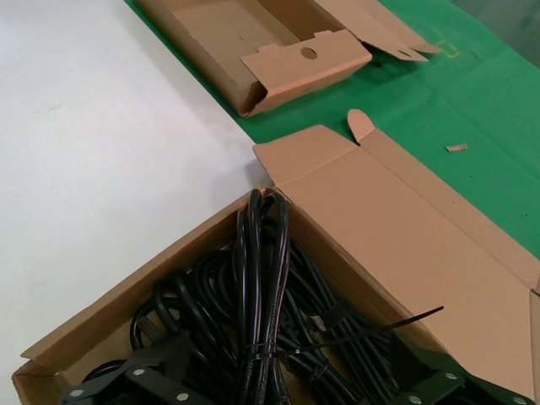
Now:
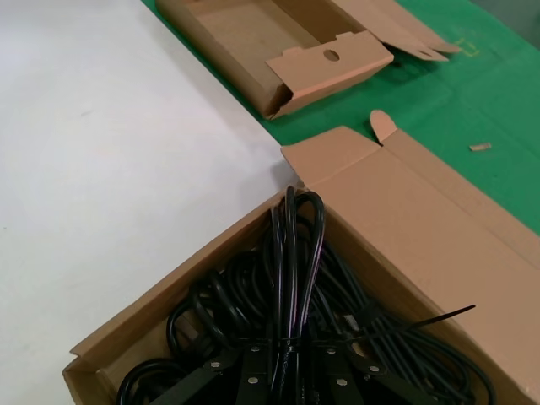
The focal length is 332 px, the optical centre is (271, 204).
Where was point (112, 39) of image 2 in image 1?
[85, 32]
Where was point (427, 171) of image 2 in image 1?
[403, 171]
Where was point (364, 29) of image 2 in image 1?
[344, 28]
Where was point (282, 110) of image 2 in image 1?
[257, 108]
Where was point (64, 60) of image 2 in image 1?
[33, 52]
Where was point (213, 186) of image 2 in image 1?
[184, 184]
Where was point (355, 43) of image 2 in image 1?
[334, 41]
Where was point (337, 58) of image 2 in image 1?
[314, 56]
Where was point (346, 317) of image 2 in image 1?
[313, 318]
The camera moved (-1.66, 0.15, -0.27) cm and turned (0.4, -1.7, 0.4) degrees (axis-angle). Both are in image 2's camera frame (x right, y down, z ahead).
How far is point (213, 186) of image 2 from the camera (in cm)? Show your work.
Same point in image 1: (184, 184)
Lens distortion: small
With the camera's turn undone = (184, 184) rotated by (-0.4, 1.7, -0.4) degrees = (194, 187)
Shift in x = 194 - 213 = -19 px
Pixels from centre = 194 - 271 = -77 px
Depth = (focal length * move right - pixels from centre * move ahead) / shift = (332 * (-1.66) - (-77) * (-0.27)) / (-19) = (-551.12 - 20.79) / (-19) = -571.91 / (-19) = 30.1 cm
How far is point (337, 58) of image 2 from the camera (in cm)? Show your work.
Same point in image 1: (314, 56)
Lens distortion: small
With the camera's turn undone = (314, 56) rotated by (-0.4, 1.7, -0.4) degrees = (323, 58)
Shift in x = 323 - 337 = -14 px
Pixels from centre = 323 - 271 = 52 px
Depth = (focal length * move right - pixels from centre * move ahead) / shift = (332 * (-1.66) - 52 * (-0.27)) / (-14) = (-551.12 - (-14.04)) / (-14) = -537.08 / (-14) = 38.4 cm
